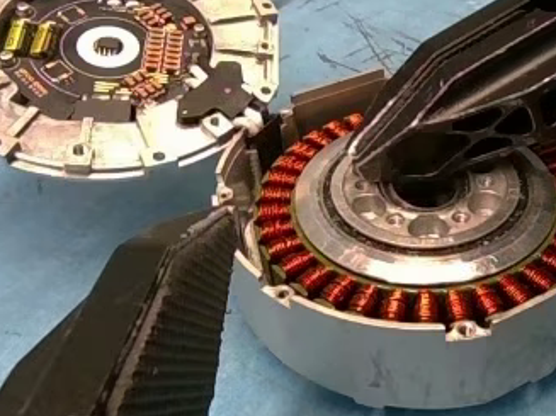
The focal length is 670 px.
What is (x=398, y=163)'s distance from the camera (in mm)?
141

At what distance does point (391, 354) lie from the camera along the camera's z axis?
0.115 m

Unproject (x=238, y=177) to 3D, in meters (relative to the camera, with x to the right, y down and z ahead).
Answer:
(-0.009, -0.007, 0.159)

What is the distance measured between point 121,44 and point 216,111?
0.037 meters

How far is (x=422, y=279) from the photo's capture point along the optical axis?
4.95 inches

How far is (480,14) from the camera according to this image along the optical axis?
0.144 m

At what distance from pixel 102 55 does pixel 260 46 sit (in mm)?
41

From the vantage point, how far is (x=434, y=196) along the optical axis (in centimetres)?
14.4

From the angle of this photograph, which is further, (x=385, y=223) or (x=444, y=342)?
(x=385, y=223)

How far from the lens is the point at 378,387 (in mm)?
123

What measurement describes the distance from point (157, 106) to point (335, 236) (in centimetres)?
5.9

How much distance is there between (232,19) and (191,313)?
0.122 meters

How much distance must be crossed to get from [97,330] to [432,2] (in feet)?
0.799

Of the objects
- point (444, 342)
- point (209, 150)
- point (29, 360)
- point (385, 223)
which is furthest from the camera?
point (209, 150)

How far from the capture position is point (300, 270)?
135mm

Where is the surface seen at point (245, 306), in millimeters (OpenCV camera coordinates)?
(-6, 20, 138)

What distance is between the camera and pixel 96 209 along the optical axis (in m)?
0.195

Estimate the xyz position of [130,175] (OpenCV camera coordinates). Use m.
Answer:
(-0.032, -0.007, 0.154)

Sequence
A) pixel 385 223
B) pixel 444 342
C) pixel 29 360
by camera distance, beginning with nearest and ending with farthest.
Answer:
pixel 29 360 → pixel 444 342 → pixel 385 223

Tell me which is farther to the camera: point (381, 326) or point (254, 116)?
point (254, 116)

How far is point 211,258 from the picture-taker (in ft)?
0.319

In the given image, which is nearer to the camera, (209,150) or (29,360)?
(29,360)

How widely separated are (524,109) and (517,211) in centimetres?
2.2
